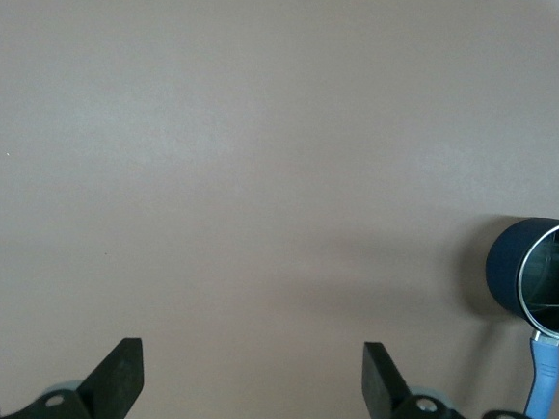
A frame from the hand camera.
Find which of the point at (279,176) and the point at (377,348) lies farther from the camera.
Answer:
point at (279,176)
Estimate how far from the lens the point at (146,392) is. Report lengths in inches. Digits only.
Answer:
23.3
How far does the camera sit from the point at (93,143), in inches? Digits only.
Answer:
22.0
From the camera, how far is the point at (70,366), in inches? Digits only.
Answer:
23.0
Give the depth of the point at (176,53) relative to the camera. Report lengths in inches. Digits only.
Answer:
21.8
Please tell me the depth of the point at (183,118) as seen from the camera. Report lengths in inches. Digits only.
Answer:
22.0
Estimate how far the point at (93,143) lies from the point at (183,118) in the physical scene. Report lengths in inches. Digits only.
Answer:
5.5
